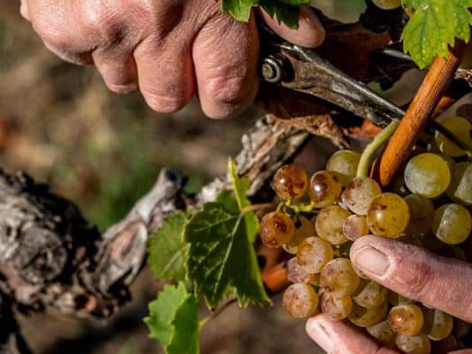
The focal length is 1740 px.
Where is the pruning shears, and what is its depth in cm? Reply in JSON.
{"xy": [327, 81], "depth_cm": 72.5}
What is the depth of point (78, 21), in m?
0.725
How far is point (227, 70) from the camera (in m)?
0.727
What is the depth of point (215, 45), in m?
0.721
